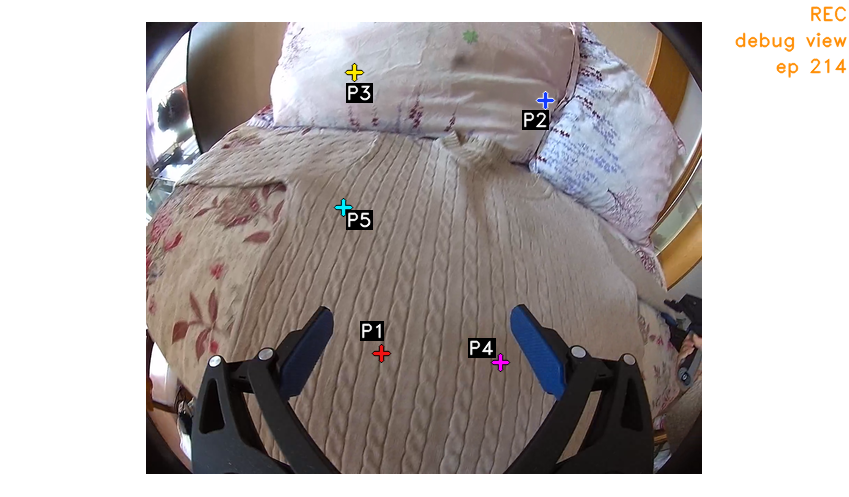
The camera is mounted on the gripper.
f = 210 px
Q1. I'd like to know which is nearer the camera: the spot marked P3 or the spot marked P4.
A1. the spot marked P4

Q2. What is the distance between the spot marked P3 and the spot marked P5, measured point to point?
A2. 8.3 in

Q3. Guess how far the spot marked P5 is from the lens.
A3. 7.7 in

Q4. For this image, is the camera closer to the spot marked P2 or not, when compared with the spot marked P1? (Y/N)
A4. N

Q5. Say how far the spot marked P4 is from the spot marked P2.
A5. 14.9 in

